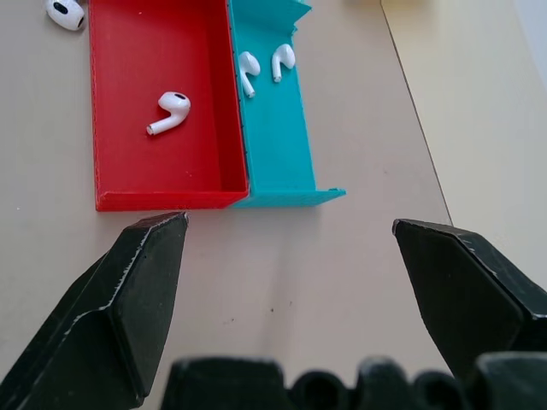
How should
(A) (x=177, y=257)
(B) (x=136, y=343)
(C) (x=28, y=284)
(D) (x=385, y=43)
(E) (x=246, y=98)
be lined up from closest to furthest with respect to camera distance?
(B) (x=136, y=343), (A) (x=177, y=257), (C) (x=28, y=284), (E) (x=246, y=98), (D) (x=385, y=43)

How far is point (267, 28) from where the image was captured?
25.8cm

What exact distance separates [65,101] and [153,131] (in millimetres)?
48

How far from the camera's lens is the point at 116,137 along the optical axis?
0.183 m

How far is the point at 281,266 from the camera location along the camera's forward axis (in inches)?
8.62

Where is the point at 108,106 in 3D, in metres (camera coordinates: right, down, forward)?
(-0.089, -0.054, 0.186)

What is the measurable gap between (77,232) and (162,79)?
105mm

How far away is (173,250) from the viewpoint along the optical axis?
0.295ft

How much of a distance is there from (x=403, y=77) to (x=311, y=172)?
0.197m

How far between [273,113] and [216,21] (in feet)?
0.229

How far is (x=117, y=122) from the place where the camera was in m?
0.185

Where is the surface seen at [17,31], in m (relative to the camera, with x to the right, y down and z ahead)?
(-0.131, -0.090, 0.173)

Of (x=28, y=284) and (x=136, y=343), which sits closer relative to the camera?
(x=136, y=343)

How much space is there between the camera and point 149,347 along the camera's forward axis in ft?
0.233

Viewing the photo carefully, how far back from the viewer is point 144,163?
18.7cm

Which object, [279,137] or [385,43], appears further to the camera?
[385,43]

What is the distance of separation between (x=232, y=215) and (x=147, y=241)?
0.448 ft

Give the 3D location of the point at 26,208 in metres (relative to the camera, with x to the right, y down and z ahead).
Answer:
(-0.113, 0.002, 0.156)

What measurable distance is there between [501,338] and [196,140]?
0.591 ft

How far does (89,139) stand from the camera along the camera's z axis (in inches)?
7.04

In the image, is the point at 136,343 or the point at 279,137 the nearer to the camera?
the point at 136,343

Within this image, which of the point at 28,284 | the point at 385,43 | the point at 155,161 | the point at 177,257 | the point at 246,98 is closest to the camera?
the point at 177,257

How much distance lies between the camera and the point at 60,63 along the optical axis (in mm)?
182
